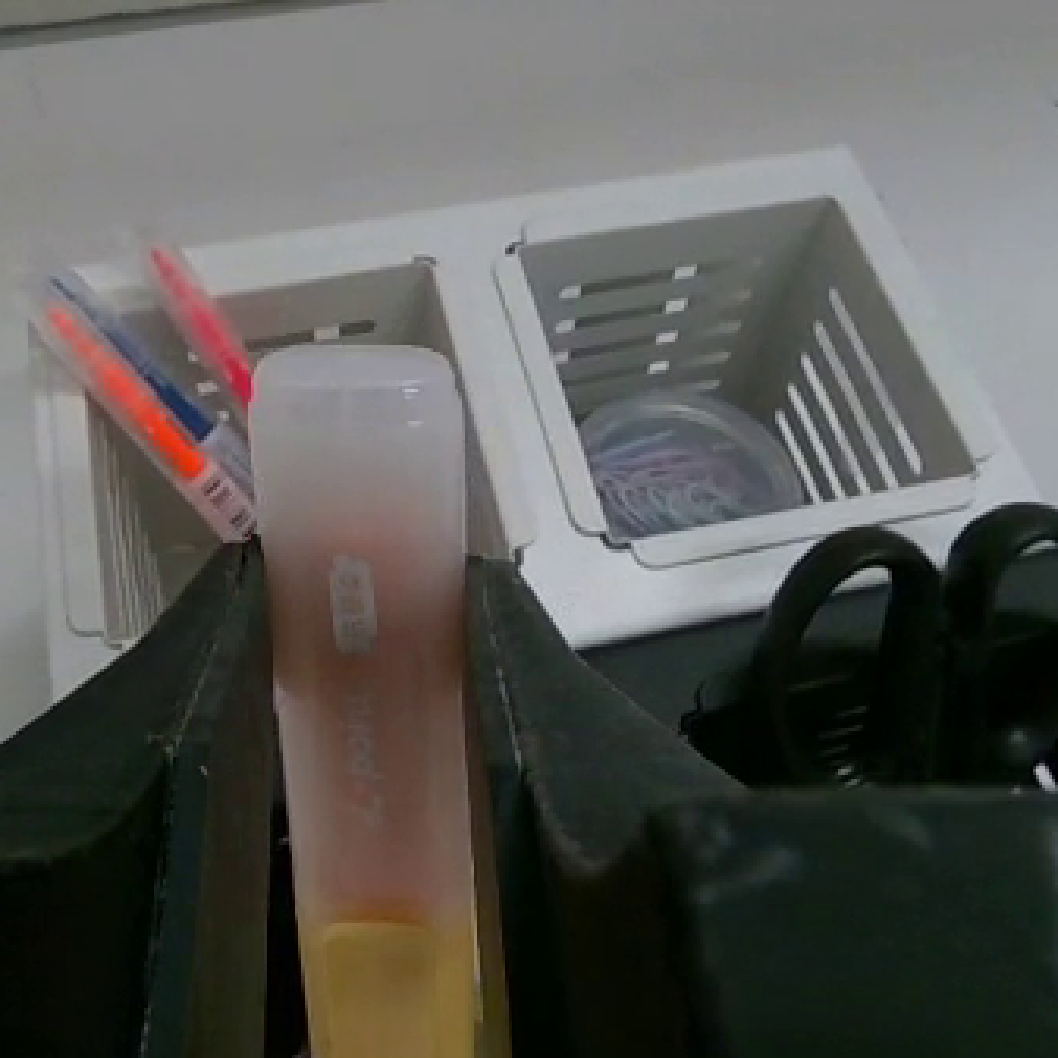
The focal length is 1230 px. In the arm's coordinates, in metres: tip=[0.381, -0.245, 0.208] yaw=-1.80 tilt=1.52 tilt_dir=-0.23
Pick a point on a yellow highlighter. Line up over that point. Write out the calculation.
Yellow highlighter: at (356, 428)
Where the gripper would land: (384, 578)
Offset right in the picture ≈ -0.002 m
Offset up in the picture ≈ 0.005 m
Picture right, in the arm's axes = (cos(yaw), sin(yaw)) = (cos(-1.80), sin(-1.80)) = (-0.227, -0.974)
Picture up, in the arm's axes = (-sin(yaw), cos(yaw)) = (0.974, -0.227)
Move = offset right × picture right + offset up × picture up = -0.002 × (-0.227, -0.974) + 0.005 × (0.974, -0.227) = (0.005, 0.001) m
Target = tip + move = (0.381, -0.245) + (0.005, 0.001) = (0.386, -0.244) m
Distance to move = √(0.005² + 0.001²) = 0.005 m
Lined up already (within 0.02 m)? 0.005 < 0.02, so yes
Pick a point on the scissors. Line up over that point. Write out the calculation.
Scissors: at (959, 695)
Where the gripper would land: (384, 578)
Offset right in the picture ≈ 0.095 m
Offset up in the picture ≈ 0.011 m, after correcting for the viewing angle (in raw pixels, the point is below the landing spot)
Picture right, in the arm's axes = (cos(yaw), sin(yaw)) = (cos(-1.80), sin(-1.80)) = (-0.227, -0.974)
Picture up, in the arm's axes = (-sin(yaw), cos(yaw)) = (0.974, -0.227)
Move = offset right × picture right + offset up × picture up = 0.095 × (-0.227, -0.974) + 0.011 × (0.974, -0.227) = (-0.011, -0.095) m
Target = tip + move = (0.381, -0.245) + (-0.011, -0.095) = (0.370, -0.340) m
Distance to move = √((-0.011)² + (-0.095)²) = 0.096 m
Lined up already (within 0.02 m)? 0.096 ≥ 0.02, so no
